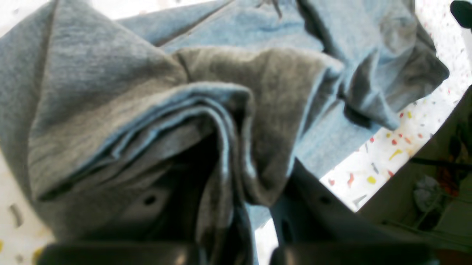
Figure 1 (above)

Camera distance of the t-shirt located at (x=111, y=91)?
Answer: 0.104m
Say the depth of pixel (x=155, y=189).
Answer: 0.067m
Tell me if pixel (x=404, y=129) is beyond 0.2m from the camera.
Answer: yes
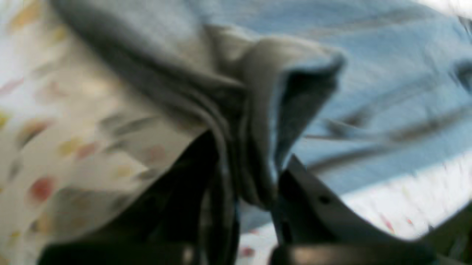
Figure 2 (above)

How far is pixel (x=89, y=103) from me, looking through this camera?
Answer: 0.133m
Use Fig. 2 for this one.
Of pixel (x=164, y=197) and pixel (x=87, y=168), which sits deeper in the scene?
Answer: pixel (x=87, y=168)
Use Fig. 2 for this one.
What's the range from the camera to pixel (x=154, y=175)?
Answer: 0.147m
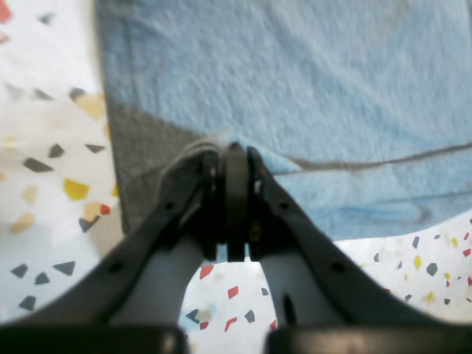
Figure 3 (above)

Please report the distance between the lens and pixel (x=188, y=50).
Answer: 0.161m
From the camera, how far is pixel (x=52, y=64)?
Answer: 0.137m
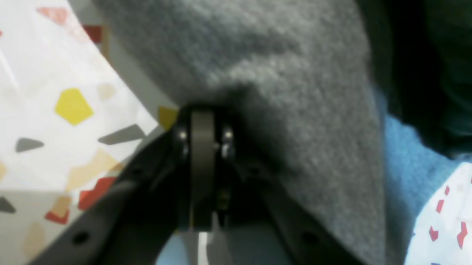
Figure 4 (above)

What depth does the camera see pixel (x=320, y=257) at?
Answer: 0.062m
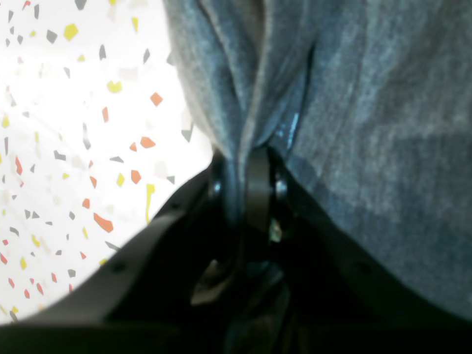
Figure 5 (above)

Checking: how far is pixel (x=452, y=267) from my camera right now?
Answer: 0.098m
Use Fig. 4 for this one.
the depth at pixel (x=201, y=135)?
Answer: 0.093m
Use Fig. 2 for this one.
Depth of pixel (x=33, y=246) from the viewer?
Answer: 0.127m
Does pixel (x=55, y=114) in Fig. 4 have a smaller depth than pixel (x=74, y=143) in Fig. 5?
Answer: yes
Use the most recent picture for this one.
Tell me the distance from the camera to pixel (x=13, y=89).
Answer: 0.231m
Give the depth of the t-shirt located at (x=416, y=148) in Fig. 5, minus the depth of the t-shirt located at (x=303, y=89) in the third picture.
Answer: -0.096m
